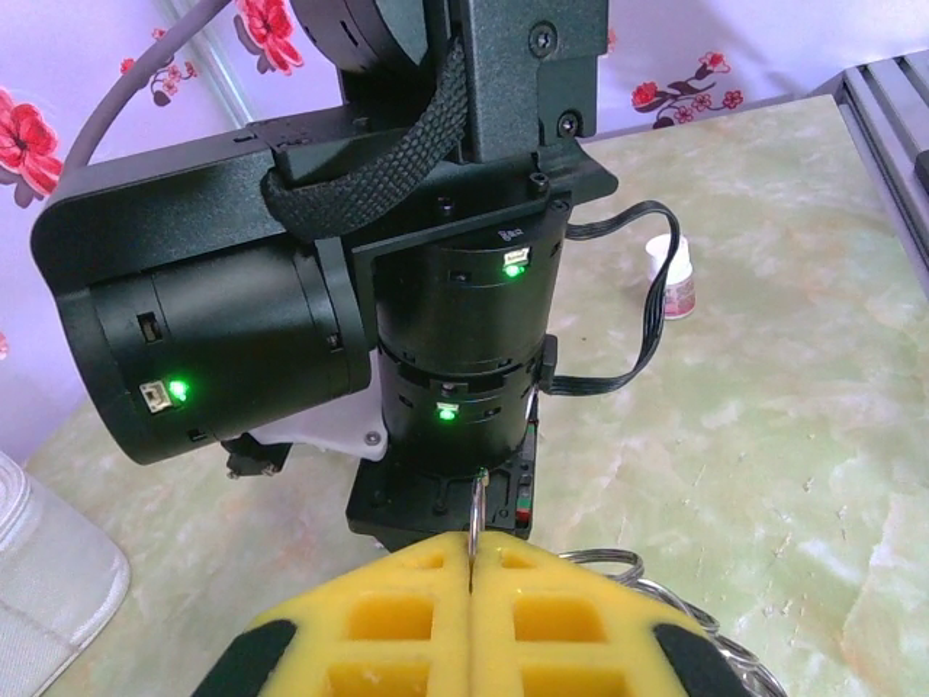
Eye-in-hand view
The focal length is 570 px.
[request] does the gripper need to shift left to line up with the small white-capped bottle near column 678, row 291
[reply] No
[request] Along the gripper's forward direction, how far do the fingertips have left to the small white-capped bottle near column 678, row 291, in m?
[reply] Still 0.272 m.
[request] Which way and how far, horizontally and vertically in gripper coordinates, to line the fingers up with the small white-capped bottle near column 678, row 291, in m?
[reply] Go 0.132 m right and 0.075 m down.
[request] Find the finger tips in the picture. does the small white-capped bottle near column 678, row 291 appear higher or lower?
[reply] In the picture, the small white-capped bottle near column 678, row 291 appears higher than the finger tips.
